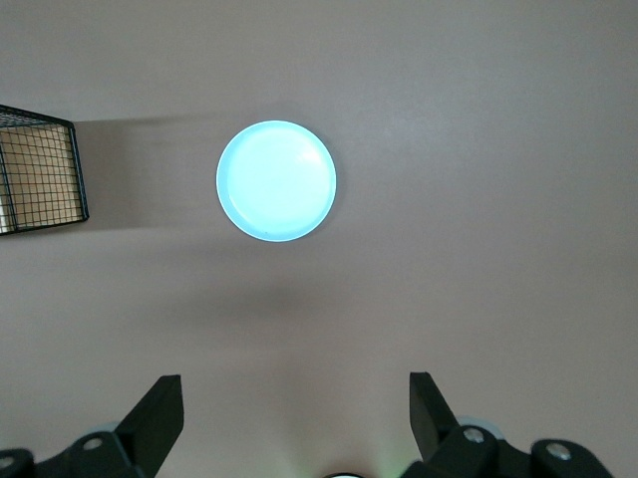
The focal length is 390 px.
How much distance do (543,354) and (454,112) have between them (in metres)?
0.43

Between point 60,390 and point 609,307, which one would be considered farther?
point 60,390

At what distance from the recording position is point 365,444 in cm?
68.6

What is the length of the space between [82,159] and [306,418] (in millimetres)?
575

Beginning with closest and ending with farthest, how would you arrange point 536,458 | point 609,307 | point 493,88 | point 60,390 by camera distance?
point 536,458
point 493,88
point 609,307
point 60,390

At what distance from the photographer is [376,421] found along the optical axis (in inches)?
26.66

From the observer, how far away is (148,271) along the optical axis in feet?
2.11

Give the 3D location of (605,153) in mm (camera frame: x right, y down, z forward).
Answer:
(437, -134, 588)

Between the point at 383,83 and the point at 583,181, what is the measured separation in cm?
34.8

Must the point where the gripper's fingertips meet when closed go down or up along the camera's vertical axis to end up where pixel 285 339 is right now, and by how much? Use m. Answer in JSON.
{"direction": "down", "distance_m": 0.108}

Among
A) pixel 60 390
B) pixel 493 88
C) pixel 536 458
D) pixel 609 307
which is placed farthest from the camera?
pixel 60 390

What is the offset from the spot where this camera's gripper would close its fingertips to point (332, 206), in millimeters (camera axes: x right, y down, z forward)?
(28, -114, 452)

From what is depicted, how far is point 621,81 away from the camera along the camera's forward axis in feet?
1.87

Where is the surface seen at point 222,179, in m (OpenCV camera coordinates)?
(-0.154, -0.095, 0.602)

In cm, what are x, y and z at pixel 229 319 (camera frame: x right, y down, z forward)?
(-15.5, 13.3, 65.2)

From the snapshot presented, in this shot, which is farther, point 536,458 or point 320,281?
point 320,281

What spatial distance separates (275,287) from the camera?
0.64 meters

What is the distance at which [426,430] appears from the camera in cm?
12.6

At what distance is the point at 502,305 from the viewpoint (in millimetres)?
634

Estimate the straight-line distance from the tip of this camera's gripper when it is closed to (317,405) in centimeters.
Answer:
56.1

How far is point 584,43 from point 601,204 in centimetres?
24.3

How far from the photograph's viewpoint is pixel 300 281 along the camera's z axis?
2.093 feet

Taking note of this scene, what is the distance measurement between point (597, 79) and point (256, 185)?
0.54 m

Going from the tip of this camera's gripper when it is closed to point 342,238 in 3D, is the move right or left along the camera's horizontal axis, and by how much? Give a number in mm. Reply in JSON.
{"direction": "right", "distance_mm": 44}

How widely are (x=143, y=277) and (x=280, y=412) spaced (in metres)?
0.33

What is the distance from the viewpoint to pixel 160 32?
0.58 meters

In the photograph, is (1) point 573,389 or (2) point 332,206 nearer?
(2) point 332,206
